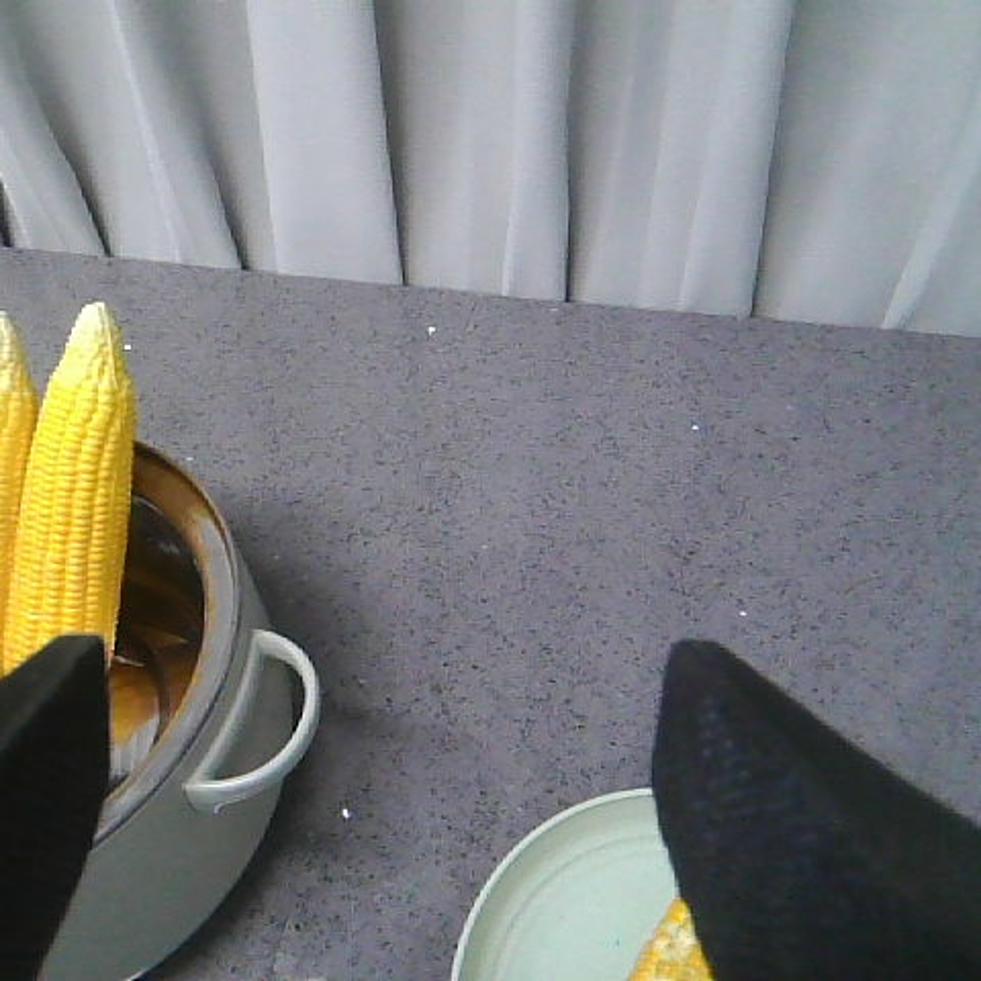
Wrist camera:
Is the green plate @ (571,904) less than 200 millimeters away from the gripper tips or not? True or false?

False.

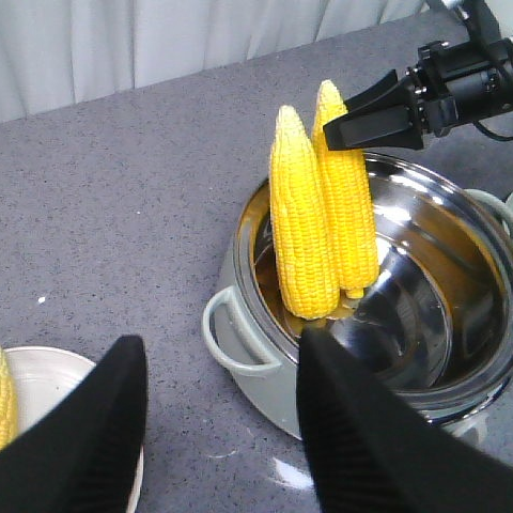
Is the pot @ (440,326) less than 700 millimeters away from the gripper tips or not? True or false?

True.

